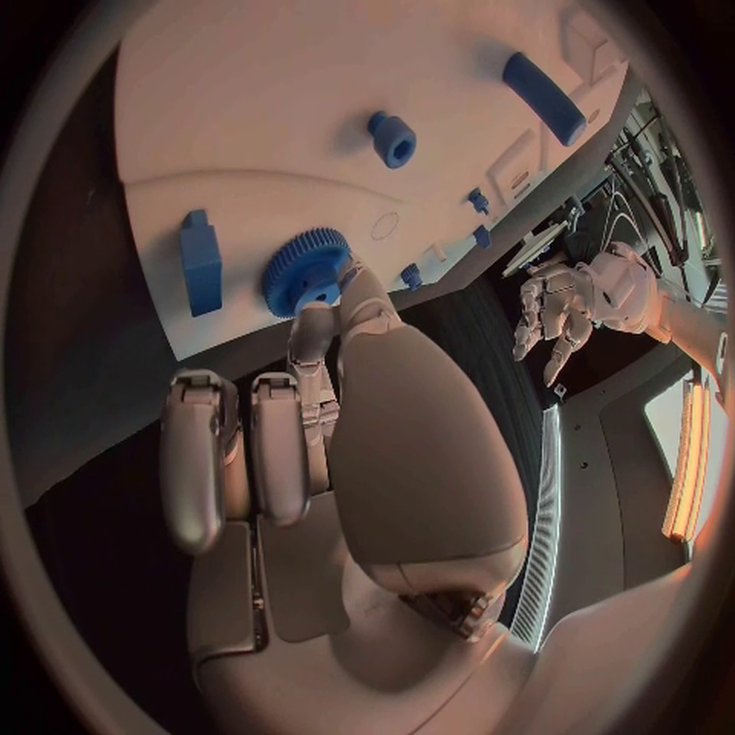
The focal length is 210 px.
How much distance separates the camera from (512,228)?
328mm

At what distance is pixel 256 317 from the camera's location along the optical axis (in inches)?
5.28

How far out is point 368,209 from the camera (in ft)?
0.356

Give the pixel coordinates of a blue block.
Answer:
(202, 261)

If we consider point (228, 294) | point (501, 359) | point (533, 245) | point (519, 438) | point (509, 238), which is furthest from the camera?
point (501, 359)

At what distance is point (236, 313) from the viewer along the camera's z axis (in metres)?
0.116

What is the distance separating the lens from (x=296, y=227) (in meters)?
0.092

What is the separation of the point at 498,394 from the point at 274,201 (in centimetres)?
156.8

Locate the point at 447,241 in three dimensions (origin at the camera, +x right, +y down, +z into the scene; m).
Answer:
(0.102, -0.119, 0.213)

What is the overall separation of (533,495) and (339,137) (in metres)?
2.090

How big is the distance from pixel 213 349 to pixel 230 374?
5.9 cm

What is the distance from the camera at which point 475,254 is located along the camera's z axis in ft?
1.132

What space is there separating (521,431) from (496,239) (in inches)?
64.16

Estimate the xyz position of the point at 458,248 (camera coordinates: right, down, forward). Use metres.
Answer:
(0.138, -0.135, 0.255)

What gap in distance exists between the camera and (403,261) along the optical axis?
19.8 cm

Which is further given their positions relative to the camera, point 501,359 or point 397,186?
point 501,359

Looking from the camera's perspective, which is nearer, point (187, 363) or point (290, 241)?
point (290, 241)

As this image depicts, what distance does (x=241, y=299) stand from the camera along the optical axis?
10.9 centimetres
